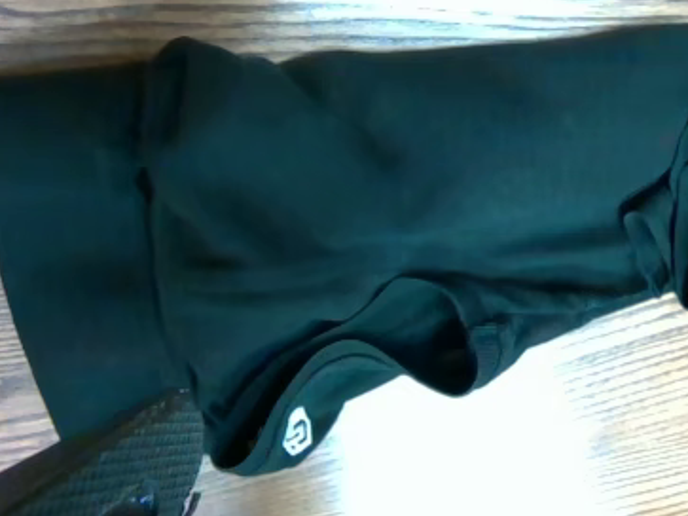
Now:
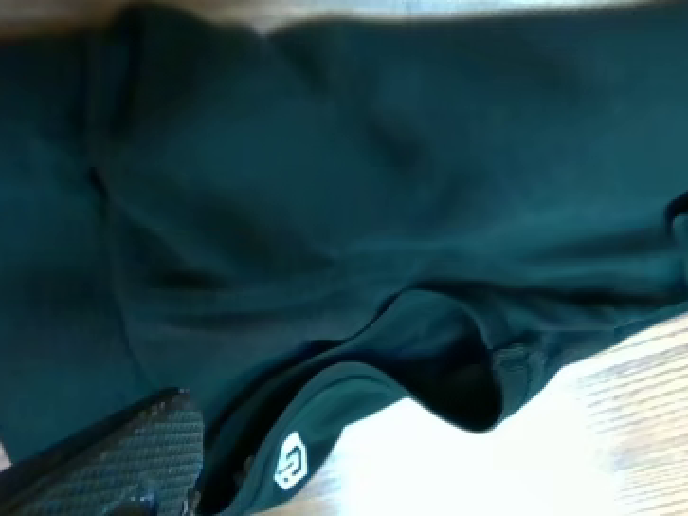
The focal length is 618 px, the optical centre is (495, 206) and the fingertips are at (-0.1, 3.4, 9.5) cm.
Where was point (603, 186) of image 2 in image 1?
[561, 188]
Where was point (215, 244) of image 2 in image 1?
[237, 232]
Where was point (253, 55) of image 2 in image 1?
[269, 81]
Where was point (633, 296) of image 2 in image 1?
[596, 287]
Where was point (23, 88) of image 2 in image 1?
[88, 109]
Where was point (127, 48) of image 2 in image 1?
[173, 77]
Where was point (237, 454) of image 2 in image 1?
[251, 421]
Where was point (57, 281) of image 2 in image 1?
[104, 271]
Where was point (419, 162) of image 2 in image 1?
[402, 168]
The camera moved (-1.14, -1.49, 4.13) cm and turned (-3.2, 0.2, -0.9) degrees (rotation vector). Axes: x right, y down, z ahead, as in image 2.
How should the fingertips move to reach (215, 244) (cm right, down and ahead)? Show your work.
Same point in image 1: (237, 232)
Lens distortion: small
Without the rotation = (237, 232) rotated by (3.2, -0.2, 0.9) degrees = (235, 193)
Disparity in y = 193 − 244 = -51 px
Pixels from centre = 193 − 206 = -13 px
Depth = (focal length × move down − pixels from centre × move ahead) / disparity = (618 × (-1.49) − (-13) × 4.13) / (-51) = (-920.82 − (-53.69)) / (-51) = -867.13 / (-51) = 17.0 cm
Right of the camera = (x − centre x) × depth / focal length = (215 − 495) × 17.0 / 618 = -7.7 cm
Down from the camera = (y − centre y) × depth / focal length = (244 − 206) × 17.0 / 618 = 1.0 cm
Offset = (right, down, depth) − fingertips = (-7.7, 1.0, 17.0) − (-0.1, 3.4, 9.5) = (-7.6, -2.4, 7.5) cm
Between the fingers? no
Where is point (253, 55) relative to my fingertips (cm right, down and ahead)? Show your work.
Same point in image 1: (269, 81)
Lens distortion: small
Without the rotation = (269, 81) rotated by (3.2, -0.2, 0.9) degrees = (266, 41)
Disparity in y = 41 − 55 = -14 px
Pixels from centre = 41 − 206 = -165 px
Depth = (focal length × move down − pixels from centre × move ahead) / disparity = (618 × (-1.49) − (-165) × 4.13) / (-14) = (-920.82 − (-681.45)) / (-14) = -239.37 / (-14) = 17.1 cm
Right of the camera = (x − centre x) × depth / focal length = (253 − 495) × 17.1 / 618 = -6.7 cm
Down from the camera = (y − centre y) × depth / focal length = (55 − 206) × 17.1 / 618 = -4.2 cm
Offset = (right, down, depth) − fingertips = (-6.7, -4.2, 17.1) − (-0.1, 3.4, 9.5) = (-6.6, -7.6, 7.6) cm
Between the fingers? no
